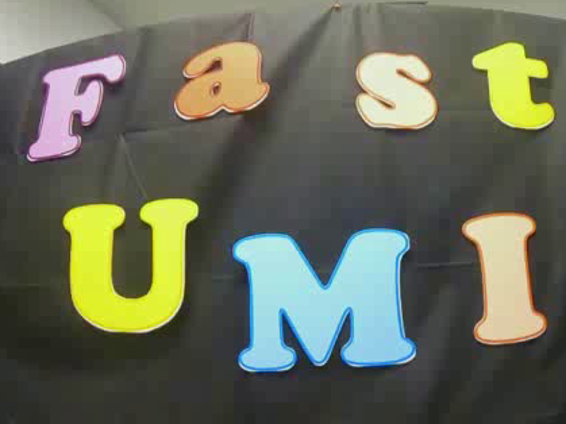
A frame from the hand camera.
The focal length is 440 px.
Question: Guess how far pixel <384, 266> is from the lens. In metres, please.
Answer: 0.880m from the camera.

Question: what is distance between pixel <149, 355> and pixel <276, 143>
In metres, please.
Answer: I get 0.605m.

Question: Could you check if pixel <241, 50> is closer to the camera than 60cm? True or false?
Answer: false

